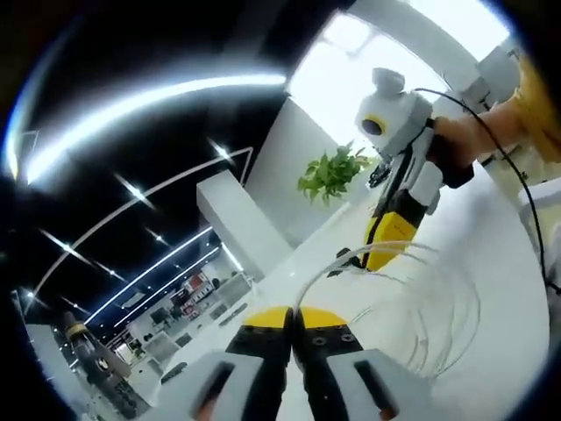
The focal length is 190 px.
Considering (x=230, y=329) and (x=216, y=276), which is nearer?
(x=230, y=329)

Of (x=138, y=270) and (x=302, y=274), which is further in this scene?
(x=138, y=270)

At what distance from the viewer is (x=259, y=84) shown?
6.827 feet

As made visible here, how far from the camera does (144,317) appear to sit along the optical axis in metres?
3.387

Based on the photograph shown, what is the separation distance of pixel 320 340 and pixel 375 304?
0.121 m

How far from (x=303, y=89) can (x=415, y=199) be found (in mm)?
2796

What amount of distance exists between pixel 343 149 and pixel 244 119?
88.22 inches

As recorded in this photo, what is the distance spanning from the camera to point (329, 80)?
188.9 centimetres

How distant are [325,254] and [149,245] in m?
4.551

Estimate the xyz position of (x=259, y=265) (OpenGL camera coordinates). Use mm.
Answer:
(-447, -655, -2701)

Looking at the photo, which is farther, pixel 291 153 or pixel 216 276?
pixel 216 276

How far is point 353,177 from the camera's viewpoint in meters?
0.927

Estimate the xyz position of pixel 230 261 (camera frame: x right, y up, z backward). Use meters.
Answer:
(-1.695, -1.143, -4.996)

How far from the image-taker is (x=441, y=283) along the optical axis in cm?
11.1

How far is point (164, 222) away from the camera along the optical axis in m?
3.338

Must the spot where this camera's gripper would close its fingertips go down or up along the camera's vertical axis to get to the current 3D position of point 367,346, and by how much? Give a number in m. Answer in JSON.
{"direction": "down", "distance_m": 0.054}

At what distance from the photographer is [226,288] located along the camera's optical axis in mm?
1988

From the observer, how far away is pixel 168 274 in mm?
4354

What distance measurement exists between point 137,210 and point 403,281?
376.4 centimetres

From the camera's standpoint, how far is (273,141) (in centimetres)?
299.2

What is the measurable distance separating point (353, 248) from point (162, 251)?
199.09 inches

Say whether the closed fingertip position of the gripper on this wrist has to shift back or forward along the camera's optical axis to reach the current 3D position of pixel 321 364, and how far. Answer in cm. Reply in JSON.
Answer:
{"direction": "back", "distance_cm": 6.9}

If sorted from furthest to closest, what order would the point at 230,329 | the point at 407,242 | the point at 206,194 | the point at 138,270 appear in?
the point at 138,270 → the point at 206,194 → the point at 230,329 → the point at 407,242

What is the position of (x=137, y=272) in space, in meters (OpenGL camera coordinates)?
(-4.216, -1.401, -3.682)

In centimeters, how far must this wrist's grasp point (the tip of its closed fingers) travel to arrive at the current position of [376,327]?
9.2

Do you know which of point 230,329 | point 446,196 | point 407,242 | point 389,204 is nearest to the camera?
point 407,242

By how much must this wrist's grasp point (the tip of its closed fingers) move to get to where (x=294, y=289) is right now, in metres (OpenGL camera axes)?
(0.015, -0.108, -0.287)
